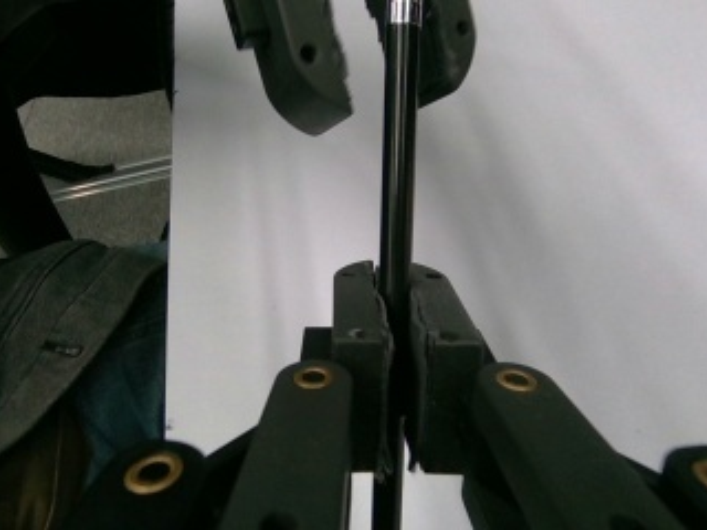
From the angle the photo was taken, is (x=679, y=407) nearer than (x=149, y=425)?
Yes

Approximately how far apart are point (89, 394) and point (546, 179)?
278 millimetres

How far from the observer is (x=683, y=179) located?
0.203 meters

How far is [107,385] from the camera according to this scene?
0.289 metres

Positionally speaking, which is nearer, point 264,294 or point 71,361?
point 264,294

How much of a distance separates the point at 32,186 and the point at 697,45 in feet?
1.588

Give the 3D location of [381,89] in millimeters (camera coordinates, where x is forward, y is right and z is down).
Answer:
(261, 15, -95)

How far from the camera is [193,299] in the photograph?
20.0 cm

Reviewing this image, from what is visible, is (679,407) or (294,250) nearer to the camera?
(679,407)

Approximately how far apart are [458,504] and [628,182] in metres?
0.150

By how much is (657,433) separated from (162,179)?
1139mm

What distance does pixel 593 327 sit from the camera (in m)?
0.172

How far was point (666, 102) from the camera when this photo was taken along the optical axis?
230 mm

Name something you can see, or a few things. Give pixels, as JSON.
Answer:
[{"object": "small brush", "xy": [396, 166]}]

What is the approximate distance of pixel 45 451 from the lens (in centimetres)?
24.2

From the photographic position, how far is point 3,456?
0.229 m

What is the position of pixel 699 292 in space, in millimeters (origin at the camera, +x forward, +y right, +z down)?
(175, 123, 10)

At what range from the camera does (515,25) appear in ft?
0.917
